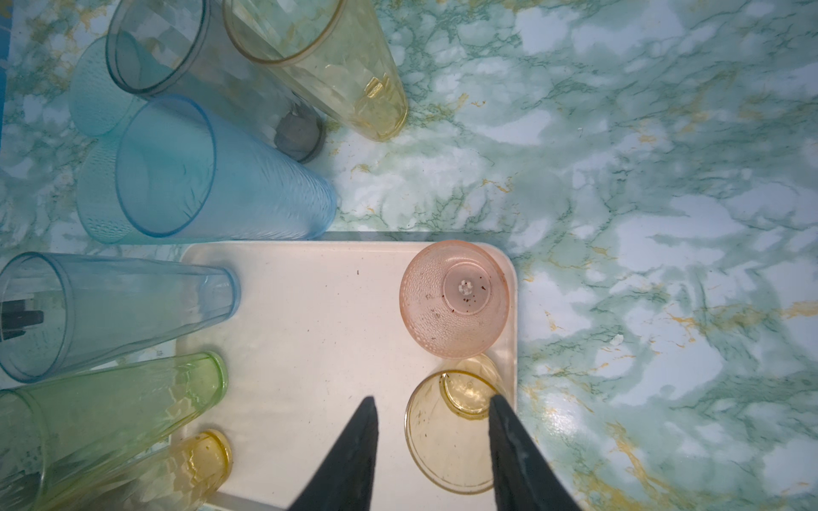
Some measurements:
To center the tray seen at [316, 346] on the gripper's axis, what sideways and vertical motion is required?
Left 11.8 cm, down 13.3 cm.
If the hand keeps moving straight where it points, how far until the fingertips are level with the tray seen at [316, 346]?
Around 16.3 cm.
